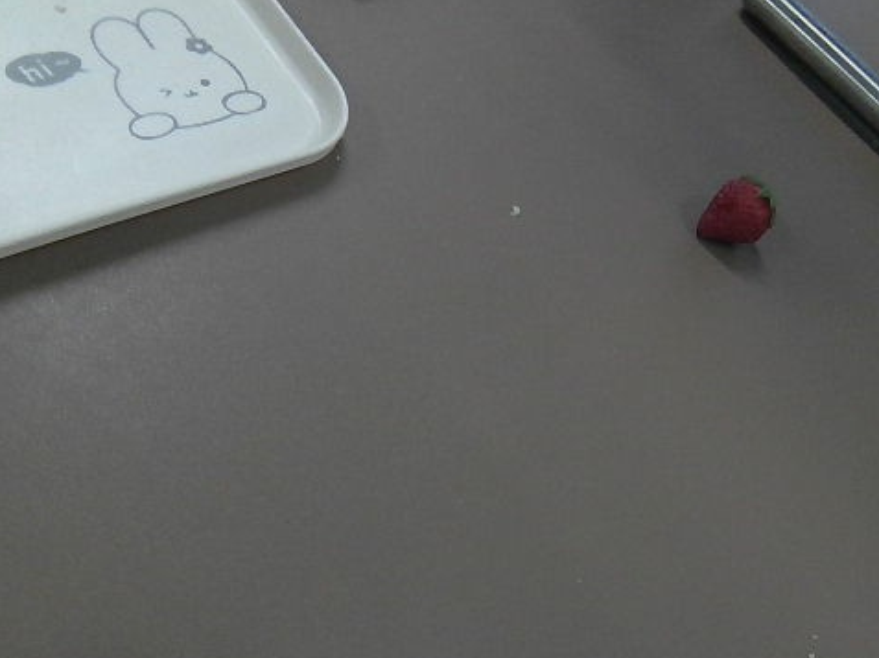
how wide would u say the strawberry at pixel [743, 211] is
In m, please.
Something like 0.038 m.

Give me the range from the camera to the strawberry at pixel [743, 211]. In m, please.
I'd estimate 0.435 m.

